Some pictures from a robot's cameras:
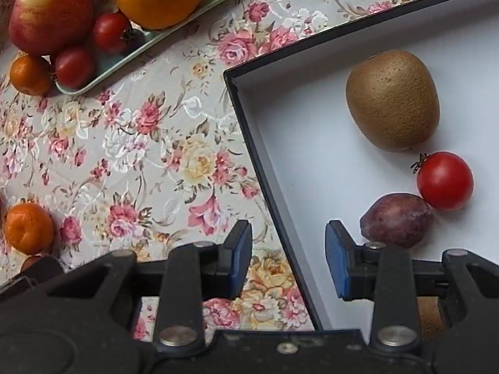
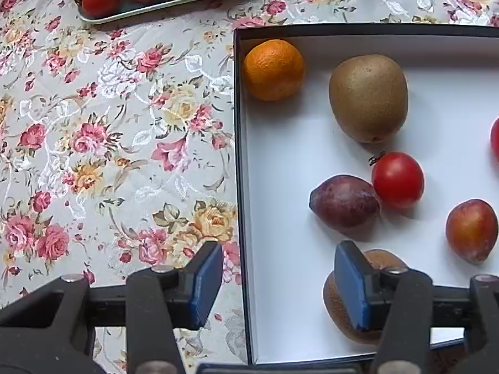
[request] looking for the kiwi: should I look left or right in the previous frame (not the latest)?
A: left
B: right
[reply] B: right
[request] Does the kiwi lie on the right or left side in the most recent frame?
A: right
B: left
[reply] A: right
